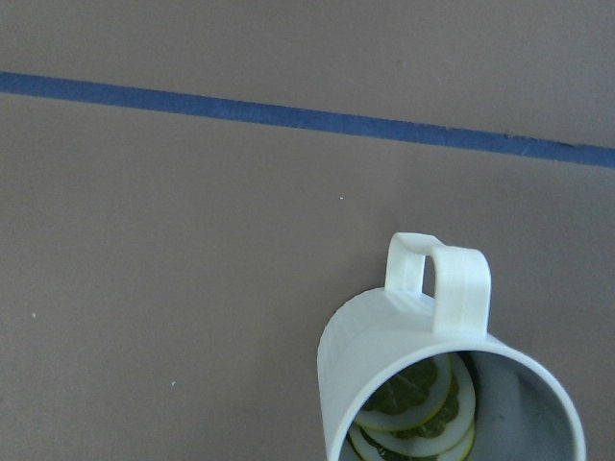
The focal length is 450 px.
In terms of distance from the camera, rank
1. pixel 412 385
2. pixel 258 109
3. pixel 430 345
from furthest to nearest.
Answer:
pixel 258 109, pixel 412 385, pixel 430 345

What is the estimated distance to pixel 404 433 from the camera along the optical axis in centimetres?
19.7

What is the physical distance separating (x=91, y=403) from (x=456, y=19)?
0.27 meters

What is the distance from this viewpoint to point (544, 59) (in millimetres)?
226

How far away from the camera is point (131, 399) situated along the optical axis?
23.3 centimetres

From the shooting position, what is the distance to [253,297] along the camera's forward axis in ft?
0.76

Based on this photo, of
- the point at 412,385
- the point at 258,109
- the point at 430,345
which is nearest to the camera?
the point at 430,345

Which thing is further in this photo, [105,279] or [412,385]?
[105,279]

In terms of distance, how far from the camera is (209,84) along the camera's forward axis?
0.22m

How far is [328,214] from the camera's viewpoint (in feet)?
0.75

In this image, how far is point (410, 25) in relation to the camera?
222 mm

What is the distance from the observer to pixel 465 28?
223 mm

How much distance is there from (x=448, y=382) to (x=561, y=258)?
0.314ft

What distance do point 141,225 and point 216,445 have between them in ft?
0.40

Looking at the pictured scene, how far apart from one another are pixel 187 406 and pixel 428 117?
195 mm

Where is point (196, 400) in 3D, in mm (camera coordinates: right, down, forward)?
(-59, 88, 235)

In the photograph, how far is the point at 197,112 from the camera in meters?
0.22

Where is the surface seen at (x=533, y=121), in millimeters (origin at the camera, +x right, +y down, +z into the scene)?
(116, -57, 229)

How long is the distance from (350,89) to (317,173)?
45 millimetres

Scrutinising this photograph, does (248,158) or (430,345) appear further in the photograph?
(248,158)

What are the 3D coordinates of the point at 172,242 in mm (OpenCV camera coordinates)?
(-69, 5, 227)

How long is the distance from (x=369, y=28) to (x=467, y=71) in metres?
0.05

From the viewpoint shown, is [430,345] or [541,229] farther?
[541,229]
